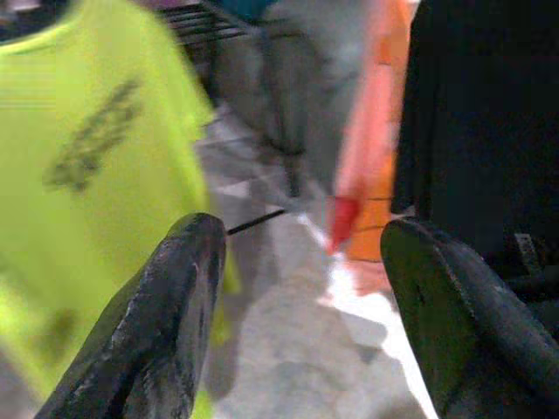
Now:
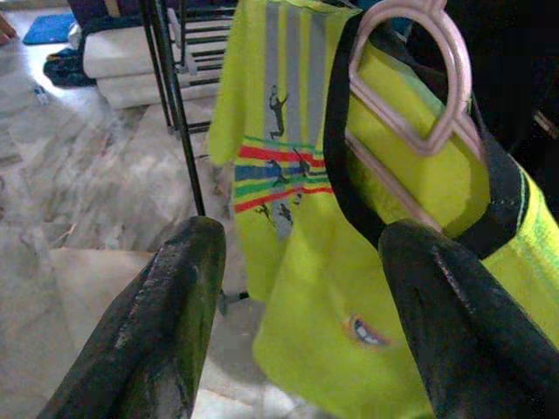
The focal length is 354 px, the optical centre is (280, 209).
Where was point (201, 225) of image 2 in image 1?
on the gripper
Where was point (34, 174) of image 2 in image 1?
out of view
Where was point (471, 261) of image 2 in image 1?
on the gripper
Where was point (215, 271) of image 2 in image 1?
on the gripper
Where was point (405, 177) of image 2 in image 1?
out of view
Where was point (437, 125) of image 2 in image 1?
out of view
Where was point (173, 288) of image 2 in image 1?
on the gripper
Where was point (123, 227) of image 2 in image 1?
out of view
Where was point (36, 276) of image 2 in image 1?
out of view
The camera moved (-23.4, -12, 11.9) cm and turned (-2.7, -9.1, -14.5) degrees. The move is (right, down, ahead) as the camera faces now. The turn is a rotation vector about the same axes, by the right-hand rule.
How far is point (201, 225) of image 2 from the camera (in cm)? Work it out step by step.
Match in image 1: it moves with the camera, so can't triangulate
Depth by eye ≈ 9.0 cm
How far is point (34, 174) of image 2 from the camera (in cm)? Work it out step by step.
Match in image 1: out of view, so can't triangulate
Depth by eye ≈ 111.3 cm
